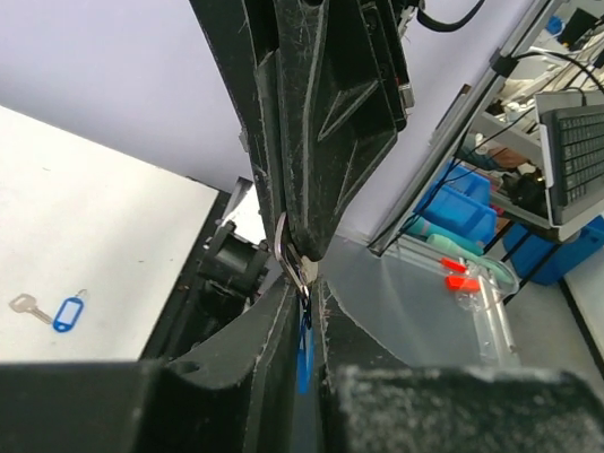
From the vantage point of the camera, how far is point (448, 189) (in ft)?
3.276

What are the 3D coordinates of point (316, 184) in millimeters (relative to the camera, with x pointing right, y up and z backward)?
(4, 12, -131)

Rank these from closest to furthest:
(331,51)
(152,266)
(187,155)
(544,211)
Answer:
(331,51), (152,266), (187,155), (544,211)

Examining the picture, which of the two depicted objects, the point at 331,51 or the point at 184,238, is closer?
the point at 331,51

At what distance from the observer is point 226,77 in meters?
0.143

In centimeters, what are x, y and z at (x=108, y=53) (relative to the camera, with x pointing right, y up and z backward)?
(-31.4, 28.0, -73.2)

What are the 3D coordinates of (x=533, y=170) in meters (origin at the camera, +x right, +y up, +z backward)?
(0.710, 0.173, -1.330)

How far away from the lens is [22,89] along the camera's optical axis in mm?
791

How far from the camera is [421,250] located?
3.015ft

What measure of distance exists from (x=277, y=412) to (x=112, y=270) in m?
0.568

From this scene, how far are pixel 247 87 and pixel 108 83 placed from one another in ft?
2.375

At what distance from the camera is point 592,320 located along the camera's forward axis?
93.87 inches

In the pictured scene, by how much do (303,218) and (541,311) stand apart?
2670 mm

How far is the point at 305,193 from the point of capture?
0.411 ft

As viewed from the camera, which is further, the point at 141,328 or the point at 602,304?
the point at 602,304

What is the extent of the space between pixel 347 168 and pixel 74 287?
517 millimetres

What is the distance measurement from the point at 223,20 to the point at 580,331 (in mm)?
2836

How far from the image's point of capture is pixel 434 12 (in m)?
0.622

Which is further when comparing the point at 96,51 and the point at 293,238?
the point at 96,51

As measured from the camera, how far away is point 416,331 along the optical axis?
744 millimetres

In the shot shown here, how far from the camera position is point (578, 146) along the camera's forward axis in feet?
1.878

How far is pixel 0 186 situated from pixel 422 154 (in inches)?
25.37

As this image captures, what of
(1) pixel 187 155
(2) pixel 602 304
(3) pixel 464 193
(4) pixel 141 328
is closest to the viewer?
(4) pixel 141 328
